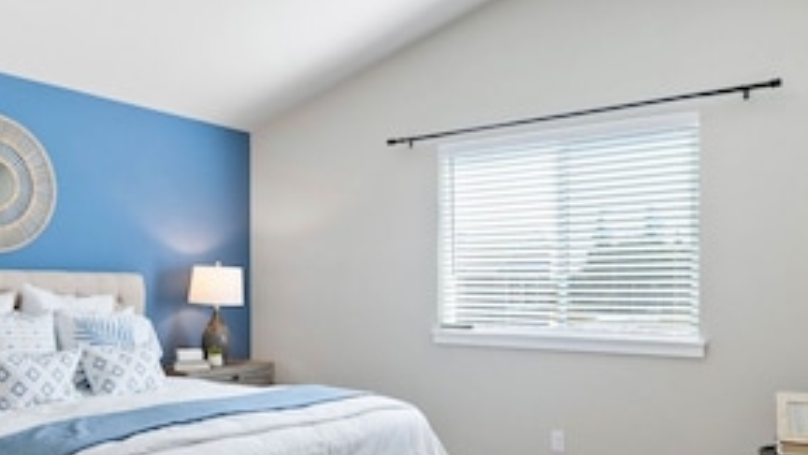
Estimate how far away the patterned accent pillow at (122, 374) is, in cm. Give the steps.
Edges: (80, 371), (161, 367)
Real span ~ 37.6 cm
Span in the image = sqrt((161 - 80)**2 + (371 - 367)**2) = 81 px
Focal length ~ 740 px
Distance = focal length * real span / span in the image = 740 * 37.6 / 81 = 343.5 cm
